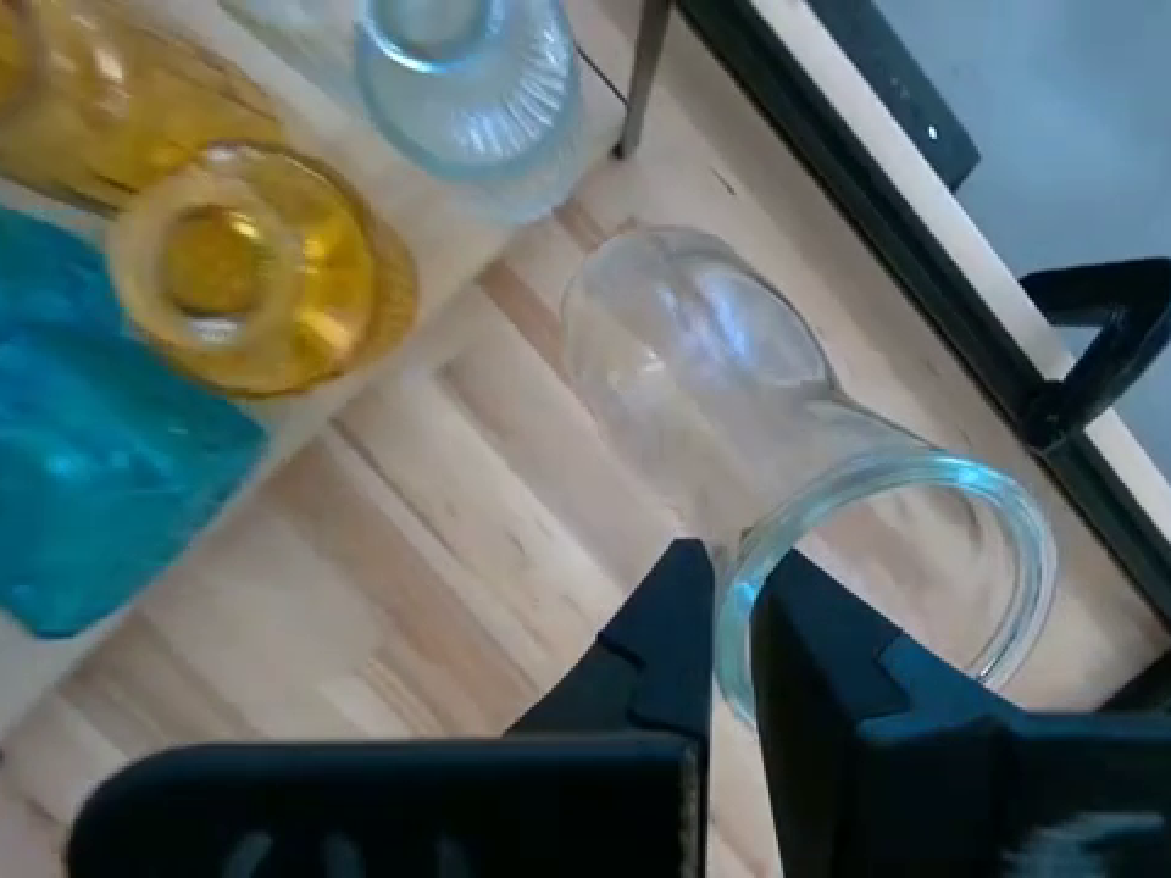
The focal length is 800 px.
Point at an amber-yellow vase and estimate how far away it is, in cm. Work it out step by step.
Position in the image: (259, 264)
Endpoints: (173, 363), (347, 189)
Size in the image = √((347 − 173)² + (363 − 189)²) = 246 px
Physical size ≈ 6.6 cm
Depth = focal length × physical size / size in the image = 800 × 6.6 / 246 = 21.5 cm
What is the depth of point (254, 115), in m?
0.252
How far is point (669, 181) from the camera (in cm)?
34.5
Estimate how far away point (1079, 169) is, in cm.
119.0
